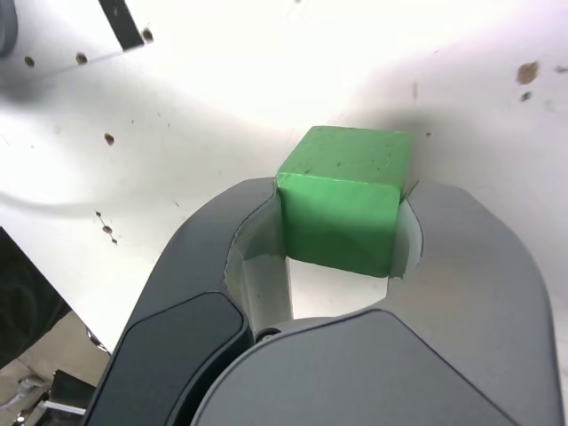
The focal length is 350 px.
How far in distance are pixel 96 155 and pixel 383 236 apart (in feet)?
0.998

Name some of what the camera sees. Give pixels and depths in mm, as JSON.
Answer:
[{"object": "green cube", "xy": [343, 200], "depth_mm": 107}, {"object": "white table", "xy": [266, 80], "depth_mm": 247}]

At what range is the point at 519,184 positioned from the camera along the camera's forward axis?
0.815 feet

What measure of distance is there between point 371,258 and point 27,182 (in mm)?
396

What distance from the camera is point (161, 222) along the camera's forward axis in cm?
35.5

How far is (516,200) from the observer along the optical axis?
0.838 feet

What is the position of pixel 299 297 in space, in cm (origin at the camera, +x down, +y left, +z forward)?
(9.1, -2.0, 37.4)

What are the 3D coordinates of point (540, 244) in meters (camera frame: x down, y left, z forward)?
(0.025, -0.205, 0.272)

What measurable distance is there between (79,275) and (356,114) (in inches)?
15.95

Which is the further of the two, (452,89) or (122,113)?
(122,113)

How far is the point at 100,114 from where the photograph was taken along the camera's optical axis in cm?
29.5

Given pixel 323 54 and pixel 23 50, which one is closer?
pixel 323 54

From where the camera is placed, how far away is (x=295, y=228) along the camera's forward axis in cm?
11.8

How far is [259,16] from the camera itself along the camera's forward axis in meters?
0.224

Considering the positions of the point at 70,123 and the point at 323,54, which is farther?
the point at 70,123

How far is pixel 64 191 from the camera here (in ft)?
1.186

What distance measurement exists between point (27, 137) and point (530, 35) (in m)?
0.410

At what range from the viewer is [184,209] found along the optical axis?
0.338 m
